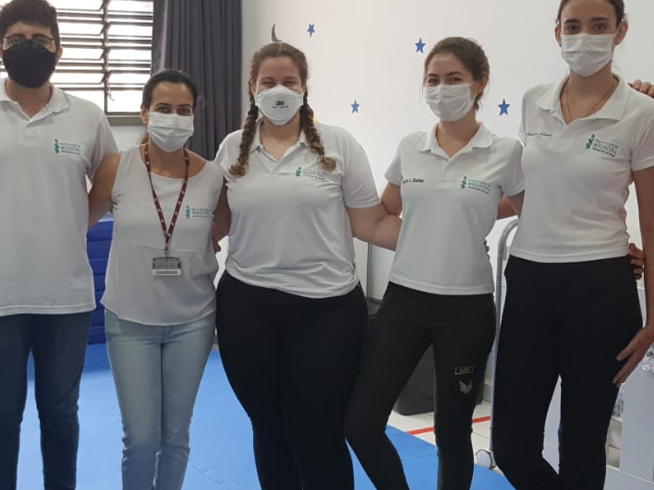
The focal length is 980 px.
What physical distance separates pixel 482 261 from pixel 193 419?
2.11m

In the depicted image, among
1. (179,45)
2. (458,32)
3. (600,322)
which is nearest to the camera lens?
(600,322)

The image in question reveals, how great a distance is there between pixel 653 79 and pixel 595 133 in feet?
5.53

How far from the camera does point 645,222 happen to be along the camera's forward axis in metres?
2.51

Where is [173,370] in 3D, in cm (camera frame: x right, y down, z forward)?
(-44, 36, 276)

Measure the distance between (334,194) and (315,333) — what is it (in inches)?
14.9

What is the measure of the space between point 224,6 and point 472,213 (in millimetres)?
4262

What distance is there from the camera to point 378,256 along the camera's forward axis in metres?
5.28

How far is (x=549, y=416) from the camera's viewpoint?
145 inches

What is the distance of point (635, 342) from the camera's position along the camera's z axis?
96.2 inches

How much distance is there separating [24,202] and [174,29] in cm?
394

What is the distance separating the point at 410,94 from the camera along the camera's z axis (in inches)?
204

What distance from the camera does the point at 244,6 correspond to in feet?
21.5

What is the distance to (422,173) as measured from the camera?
8.70 feet

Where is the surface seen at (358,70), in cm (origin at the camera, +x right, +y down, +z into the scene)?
(17, -98, 557)

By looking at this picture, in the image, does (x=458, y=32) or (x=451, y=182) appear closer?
(x=451, y=182)

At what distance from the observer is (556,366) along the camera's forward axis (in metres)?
2.57

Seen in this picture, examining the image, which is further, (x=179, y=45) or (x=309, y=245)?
(x=179, y=45)

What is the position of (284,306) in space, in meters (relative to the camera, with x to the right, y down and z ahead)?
(-0.12, 0.17, 2.62)

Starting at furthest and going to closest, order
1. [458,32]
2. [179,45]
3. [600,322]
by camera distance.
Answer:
[179,45], [458,32], [600,322]

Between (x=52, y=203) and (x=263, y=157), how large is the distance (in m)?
0.59

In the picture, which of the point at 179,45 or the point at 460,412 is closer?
the point at 460,412

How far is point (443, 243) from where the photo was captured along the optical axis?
8.53 ft
